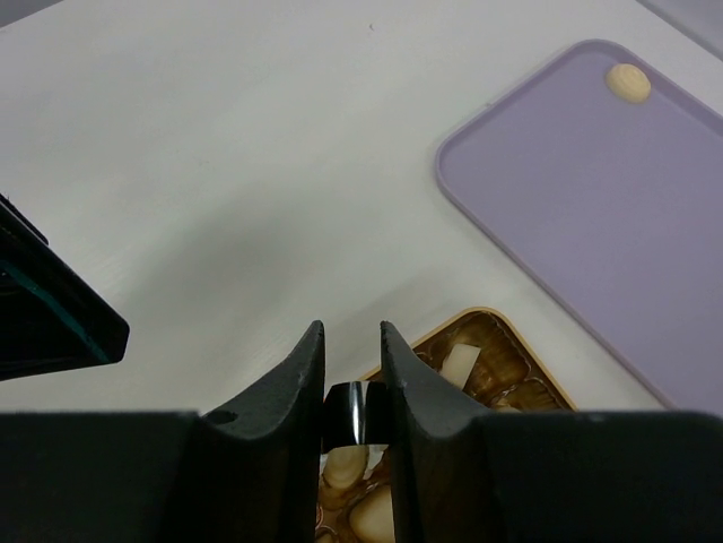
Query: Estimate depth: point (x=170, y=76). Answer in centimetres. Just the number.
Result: 37
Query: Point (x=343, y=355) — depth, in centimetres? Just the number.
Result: 28
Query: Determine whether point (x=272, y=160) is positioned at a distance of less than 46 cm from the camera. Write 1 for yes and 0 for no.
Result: 1
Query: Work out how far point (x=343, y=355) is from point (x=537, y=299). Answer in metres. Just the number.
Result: 0.14
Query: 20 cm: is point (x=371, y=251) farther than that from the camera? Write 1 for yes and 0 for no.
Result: 1
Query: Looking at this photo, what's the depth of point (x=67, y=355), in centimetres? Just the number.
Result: 12
